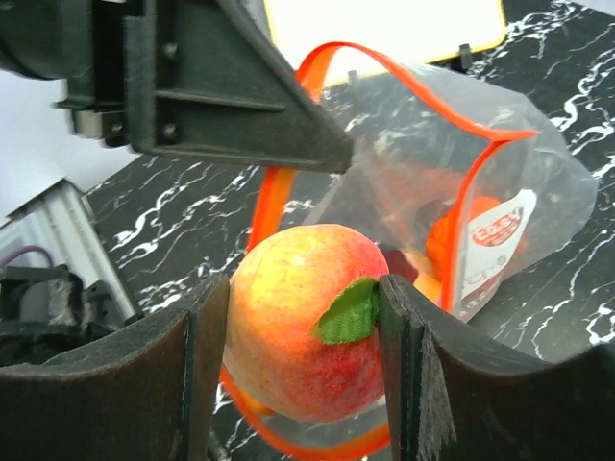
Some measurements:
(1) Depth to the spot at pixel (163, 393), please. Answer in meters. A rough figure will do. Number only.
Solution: 0.08
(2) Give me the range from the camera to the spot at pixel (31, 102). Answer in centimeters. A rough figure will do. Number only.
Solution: 54
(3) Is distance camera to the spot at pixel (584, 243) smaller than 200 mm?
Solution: nope
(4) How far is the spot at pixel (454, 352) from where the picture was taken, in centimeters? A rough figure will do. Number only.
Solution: 7
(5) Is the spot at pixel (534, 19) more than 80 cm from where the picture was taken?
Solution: nope
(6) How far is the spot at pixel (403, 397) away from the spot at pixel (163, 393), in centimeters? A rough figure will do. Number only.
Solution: 6
